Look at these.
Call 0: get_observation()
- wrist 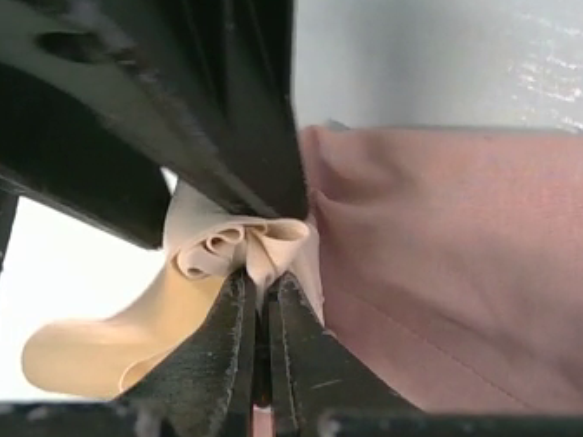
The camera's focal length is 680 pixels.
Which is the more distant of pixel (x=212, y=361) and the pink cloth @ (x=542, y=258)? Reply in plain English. When pixel (x=212, y=361) and the pink cloth @ (x=542, y=258) are compared by camera distance, the farther is the pink cloth @ (x=542, y=258).
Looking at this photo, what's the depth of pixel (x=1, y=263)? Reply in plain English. From where the picture was taken, pixel (x=1, y=263) is about 25.3 centimetres away.
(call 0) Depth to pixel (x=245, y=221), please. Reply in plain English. From where the picture was taken, pixel (x=245, y=221) is about 13.7 centimetres away.
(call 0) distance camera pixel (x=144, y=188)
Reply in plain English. Pixel (x=144, y=188) lies at roughly 16.0 centimetres from the camera.
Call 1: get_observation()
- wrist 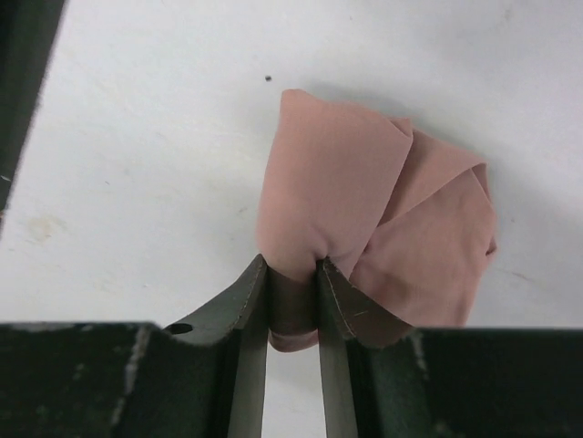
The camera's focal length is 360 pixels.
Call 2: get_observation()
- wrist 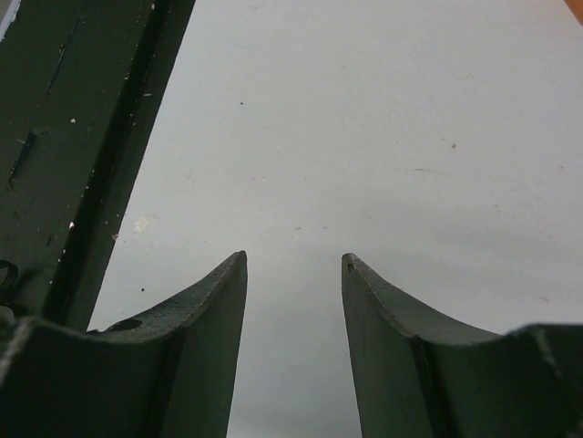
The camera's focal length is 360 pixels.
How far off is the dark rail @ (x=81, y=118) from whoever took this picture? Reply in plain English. The depth of the dark rail @ (x=81, y=118) is 29.5 centimetres.
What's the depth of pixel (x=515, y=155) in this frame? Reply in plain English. Pixel (x=515, y=155) lies at roughly 28.8 centimetres from the camera.
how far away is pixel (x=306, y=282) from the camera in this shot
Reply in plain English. The image puts pixel (x=306, y=282) at a depth of 26.2 centimetres.
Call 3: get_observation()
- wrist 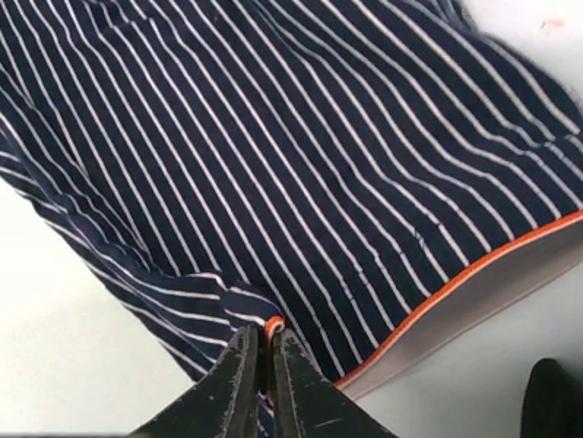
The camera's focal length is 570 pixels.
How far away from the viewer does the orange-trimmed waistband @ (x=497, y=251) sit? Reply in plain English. From the lens, the orange-trimmed waistband @ (x=497, y=251) is about 16.9 centimetres away.
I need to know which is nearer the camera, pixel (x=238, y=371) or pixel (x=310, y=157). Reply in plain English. Between pixel (x=238, y=371) and pixel (x=310, y=157), the one more in the foreground is pixel (x=238, y=371).
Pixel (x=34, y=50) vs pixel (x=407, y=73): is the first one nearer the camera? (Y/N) N
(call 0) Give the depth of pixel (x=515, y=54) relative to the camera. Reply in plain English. The distance from the camera to pixel (x=515, y=54) is 16.1 centimetres.
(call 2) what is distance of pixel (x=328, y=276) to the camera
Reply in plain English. The range from the camera to pixel (x=328, y=276) is 26.3 centimetres.
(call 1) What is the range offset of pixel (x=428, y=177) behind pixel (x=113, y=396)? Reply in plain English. Pixel (x=428, y=177) is farther from the camera than pixel (x=113, y=396) by 10.5 centimetres.
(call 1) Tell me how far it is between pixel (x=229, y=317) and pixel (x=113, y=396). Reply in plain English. Measured point to point, pixel (x=229, y=317) and pixel (x=113, y=396) are 5.3 centimetres apart.
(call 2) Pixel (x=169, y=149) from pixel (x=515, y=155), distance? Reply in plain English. The real-world distance between pixel (x=169, y=149) and pixel (x=515, y=155) is approximately 28.3 centimetres.
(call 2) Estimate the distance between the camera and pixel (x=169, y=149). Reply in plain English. The scene depth at pixel (x=169, y=149) is 29.1 centimetres.
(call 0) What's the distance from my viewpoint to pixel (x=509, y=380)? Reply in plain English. The scene depth at pixel (x=509, y=380) is 14.9 centimetres.
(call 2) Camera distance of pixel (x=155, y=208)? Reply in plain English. The z-distance from the camera to pixel (x=155, y=208) is 27.8 centimetres.
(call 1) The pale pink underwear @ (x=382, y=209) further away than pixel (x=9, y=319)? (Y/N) N
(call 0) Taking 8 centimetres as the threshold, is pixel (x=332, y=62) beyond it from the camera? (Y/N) Y
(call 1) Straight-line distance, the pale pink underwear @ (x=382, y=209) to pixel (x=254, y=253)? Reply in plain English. Pixel (x=254, y=253) lies at a distance from the pale pink underwear @ (x=382, y=209) of about 6.3 centimetres.
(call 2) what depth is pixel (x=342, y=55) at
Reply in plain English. The image puts pixel (x=342, y=55) at a depth of 31.3 centimetres.
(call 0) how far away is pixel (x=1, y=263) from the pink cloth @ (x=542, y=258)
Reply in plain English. Pixel (x=1, y=263) lies at a distance from the pink cloth @ (x=542, y=258) of about 19.6 centimetres.
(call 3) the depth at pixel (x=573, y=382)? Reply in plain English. The camera's distance to pixel (x=573, y=382) comes out to 15.6 centimetres.
